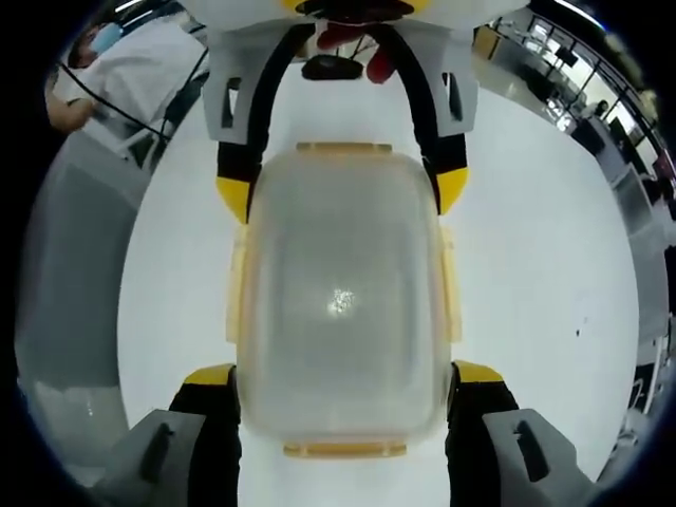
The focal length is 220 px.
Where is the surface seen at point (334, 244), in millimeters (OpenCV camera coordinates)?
(-4, -8, 110)

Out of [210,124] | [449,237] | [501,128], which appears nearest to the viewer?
[210,124]

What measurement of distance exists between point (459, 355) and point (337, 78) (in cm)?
40.5

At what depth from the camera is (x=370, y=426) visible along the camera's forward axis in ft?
0.275

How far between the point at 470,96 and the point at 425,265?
86 millimetres

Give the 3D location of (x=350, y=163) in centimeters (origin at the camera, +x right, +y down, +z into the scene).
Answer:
(0.5, -5.7, 12.3)

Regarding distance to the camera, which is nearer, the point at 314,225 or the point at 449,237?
the point at 314,225

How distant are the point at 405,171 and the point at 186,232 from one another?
0.211m

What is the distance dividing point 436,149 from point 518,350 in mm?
208

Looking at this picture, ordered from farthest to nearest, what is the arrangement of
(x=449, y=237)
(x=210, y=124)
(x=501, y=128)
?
(x=501, y=128) → (x=449, y=237) → (x=210, y=124)

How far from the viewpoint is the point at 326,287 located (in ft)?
0.341

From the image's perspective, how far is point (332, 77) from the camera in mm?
270

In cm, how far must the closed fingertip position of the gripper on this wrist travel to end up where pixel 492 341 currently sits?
13.6

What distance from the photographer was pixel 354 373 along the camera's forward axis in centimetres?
9.2

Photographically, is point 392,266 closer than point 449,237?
Yes

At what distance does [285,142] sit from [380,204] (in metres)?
0.174

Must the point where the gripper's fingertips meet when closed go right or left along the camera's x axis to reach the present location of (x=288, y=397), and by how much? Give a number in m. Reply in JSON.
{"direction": "left", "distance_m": 0.036}

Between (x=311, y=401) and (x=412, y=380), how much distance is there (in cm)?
4.8

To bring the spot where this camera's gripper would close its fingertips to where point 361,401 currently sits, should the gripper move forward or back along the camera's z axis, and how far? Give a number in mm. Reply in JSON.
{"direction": "back", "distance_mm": 40}

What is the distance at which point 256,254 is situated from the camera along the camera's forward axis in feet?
0.358

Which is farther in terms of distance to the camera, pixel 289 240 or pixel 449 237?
pixel 449 237

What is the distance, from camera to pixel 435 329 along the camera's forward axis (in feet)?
0.326

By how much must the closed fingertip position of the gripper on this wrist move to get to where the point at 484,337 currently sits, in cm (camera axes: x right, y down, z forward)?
(11.9, 1.5, 3.9)

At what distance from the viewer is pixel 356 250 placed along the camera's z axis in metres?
0.109

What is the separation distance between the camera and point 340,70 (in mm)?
265

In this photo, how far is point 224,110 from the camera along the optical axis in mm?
74

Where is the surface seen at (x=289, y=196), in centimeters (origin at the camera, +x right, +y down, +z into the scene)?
(-2.8, -3.4, 11.5)
